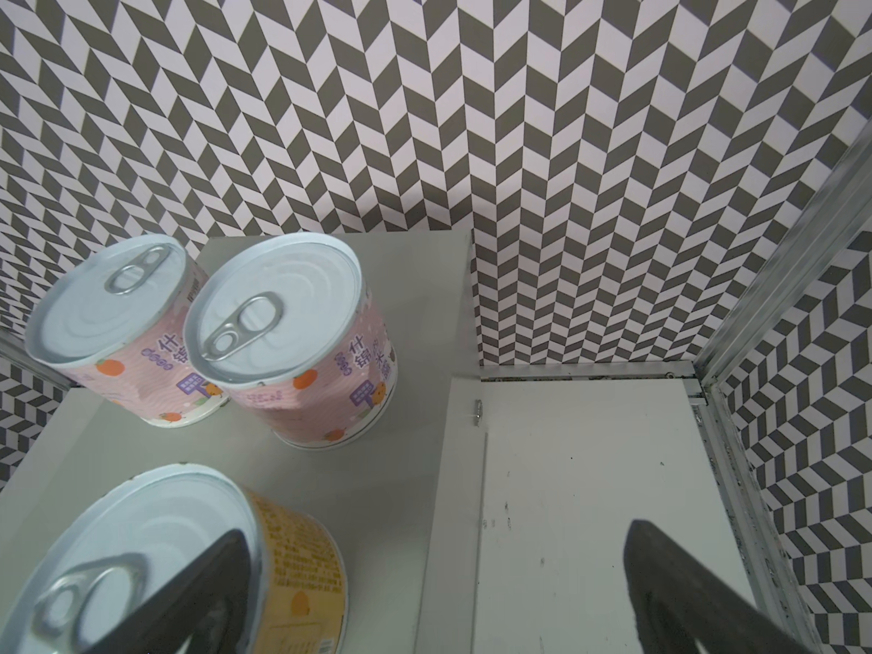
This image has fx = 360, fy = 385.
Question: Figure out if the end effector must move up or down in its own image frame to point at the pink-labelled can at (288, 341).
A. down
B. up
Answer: B. up

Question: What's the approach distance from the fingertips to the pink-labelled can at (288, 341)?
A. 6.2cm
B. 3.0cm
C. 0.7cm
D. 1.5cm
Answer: A. 6.2cm

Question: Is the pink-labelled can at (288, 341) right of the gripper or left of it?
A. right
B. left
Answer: B. left

